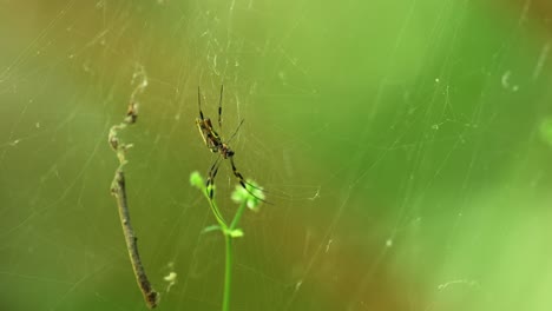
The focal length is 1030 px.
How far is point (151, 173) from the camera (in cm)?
63.7
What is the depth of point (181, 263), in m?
0.649
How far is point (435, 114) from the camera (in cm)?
61.6
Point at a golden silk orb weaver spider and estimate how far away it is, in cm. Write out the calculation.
Location: (218, 147)
Opposite edges: (197, 87), (261, 200)
Size in pixels = sqrt((261 - 197)**2 + (200 - 87)**2) = 130 px
Real size ~ 7.5 cm
Depth = focal length * real size / size in pixels = 1030 * 7.5 / 130 = 59.4 cm
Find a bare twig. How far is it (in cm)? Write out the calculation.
Location: (120, 194)
Opposite edges: (139, 67), (151, 308)
Size in pixels = sqrt((151 - 139)**2 + (308 - 67)**2) = 241 px
Real size ~ 10.2 cm
Depth = focal length * real size / size in pixels = 1030 * 10.2 / 241 = 43.6 cm
